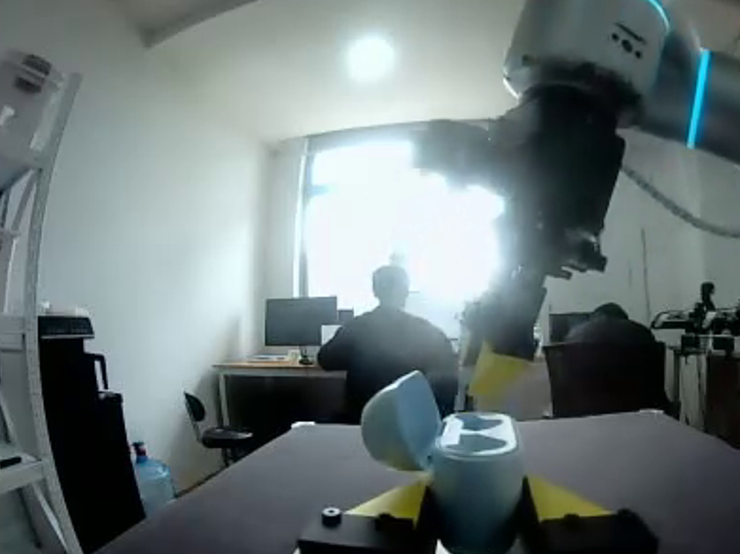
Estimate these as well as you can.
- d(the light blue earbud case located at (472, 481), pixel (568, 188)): 0.5 feet
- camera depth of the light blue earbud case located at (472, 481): 0.3 feet
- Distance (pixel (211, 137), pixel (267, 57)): 2.1 feet
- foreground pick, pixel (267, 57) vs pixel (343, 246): Pixel (267, 57)
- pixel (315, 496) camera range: 1.3 feet
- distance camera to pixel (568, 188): 0.6 feet
